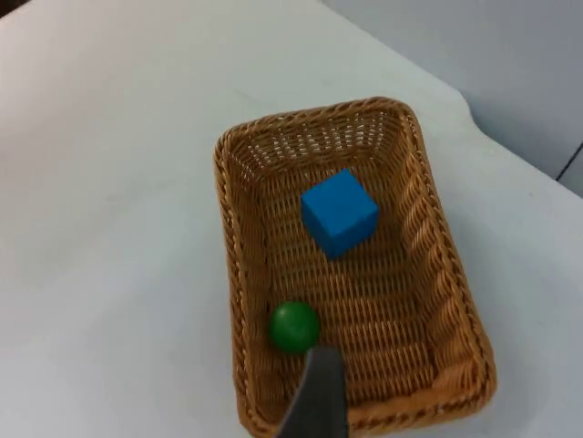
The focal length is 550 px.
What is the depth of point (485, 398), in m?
0.40
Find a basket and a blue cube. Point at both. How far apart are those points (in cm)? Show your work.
Basket: pixel (229, 229), depth ≈ 47.8 cm
Blue cube: pixel (339, 212), depth ≈ 47.4 cm
Difference across the image ≈ 9.6 cm
Depth difference = 47.8 - 47.4 = 0.4 cm
Straight-line distance = √(difference across the image² + depth difference²) = √(9.6² + 0.4²) = 9.6 cm
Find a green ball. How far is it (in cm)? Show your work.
Pixel: (292, 326)
Opposite edges: (294, 301), (294, 355)
Size in pixels = 355 - 301 = 54 px
Physical size ≈ 4.4 cm
Depth = focal length × physical size / size in pixels = 550 × 4.4 / 54 = 44.8 cm
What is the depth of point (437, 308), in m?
0.47
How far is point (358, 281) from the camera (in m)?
0.51
